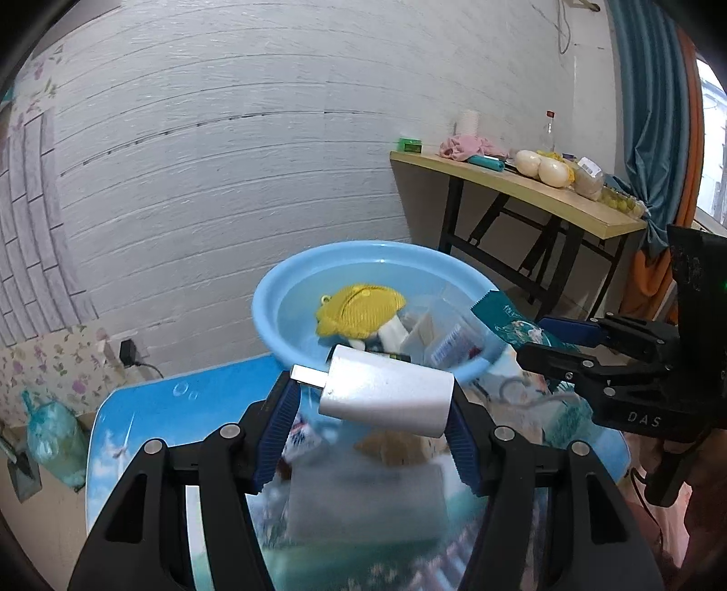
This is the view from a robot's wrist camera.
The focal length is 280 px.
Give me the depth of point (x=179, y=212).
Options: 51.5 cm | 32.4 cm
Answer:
51.5 cm
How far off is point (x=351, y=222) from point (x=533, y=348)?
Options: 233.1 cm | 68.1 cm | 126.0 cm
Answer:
68.1 cm
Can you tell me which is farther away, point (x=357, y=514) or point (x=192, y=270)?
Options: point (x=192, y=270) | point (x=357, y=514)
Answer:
point (x=192, y=270)
